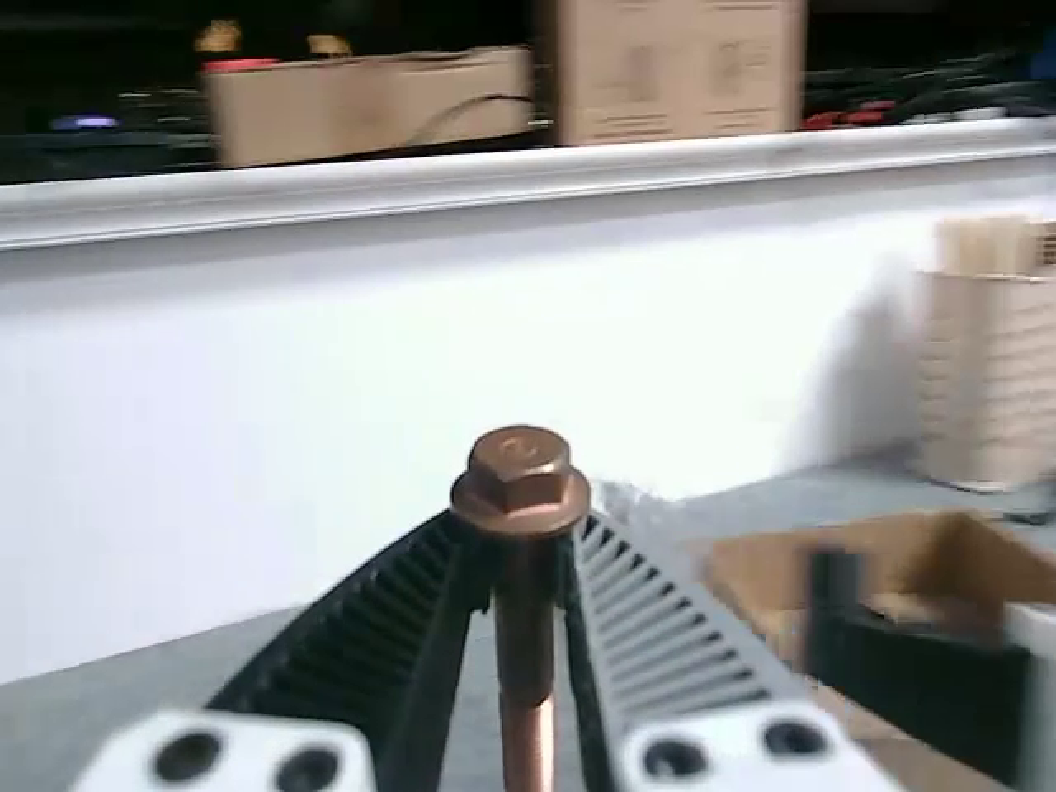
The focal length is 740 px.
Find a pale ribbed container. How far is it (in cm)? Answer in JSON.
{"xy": [989, 372], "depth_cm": 52.9}
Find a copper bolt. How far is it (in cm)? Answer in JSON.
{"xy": [523, 497], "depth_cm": 11.6}
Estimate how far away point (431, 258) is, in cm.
47.4
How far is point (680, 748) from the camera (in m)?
0.074
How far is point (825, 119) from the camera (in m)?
0.661
